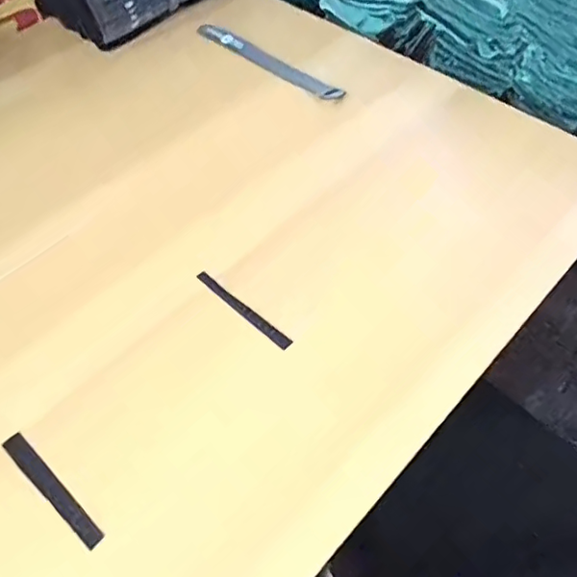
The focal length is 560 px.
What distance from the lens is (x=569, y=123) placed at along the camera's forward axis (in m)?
0.583

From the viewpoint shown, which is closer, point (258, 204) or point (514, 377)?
point (258, 204)

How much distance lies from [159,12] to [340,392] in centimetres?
46.3

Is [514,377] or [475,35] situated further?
[514,377]

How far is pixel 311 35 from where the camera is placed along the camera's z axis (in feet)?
1.912

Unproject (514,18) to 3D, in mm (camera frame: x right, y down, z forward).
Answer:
(222, -266, 550)

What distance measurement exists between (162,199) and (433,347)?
35.8 cm

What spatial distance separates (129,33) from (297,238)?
0.921ft

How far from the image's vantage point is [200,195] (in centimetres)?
66.4

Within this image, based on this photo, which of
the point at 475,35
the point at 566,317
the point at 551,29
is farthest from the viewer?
the point at 566,317

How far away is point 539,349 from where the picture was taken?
2.936 feet

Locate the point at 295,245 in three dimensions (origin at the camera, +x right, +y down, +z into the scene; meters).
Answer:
(0.008, -0.050, 0.654)

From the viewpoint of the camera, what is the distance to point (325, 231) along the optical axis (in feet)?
2.087

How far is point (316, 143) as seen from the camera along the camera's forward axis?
0.608 m

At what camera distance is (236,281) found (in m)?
0.679

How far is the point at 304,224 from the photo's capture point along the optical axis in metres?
0.644

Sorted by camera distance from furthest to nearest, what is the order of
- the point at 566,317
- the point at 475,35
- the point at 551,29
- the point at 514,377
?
the point at 514,377 > the point at 566,317 > the point at 475,35 > the point at 551,29

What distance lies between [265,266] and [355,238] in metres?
0.116

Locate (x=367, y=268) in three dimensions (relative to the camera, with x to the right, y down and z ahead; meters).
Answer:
(0.089, -0.022, 0.625)

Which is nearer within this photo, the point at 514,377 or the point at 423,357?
the point at 423,357

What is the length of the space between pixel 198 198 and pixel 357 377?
0.924 feet

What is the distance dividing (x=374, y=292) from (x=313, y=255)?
8.4 centimetres

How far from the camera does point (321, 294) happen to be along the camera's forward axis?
0.653 m
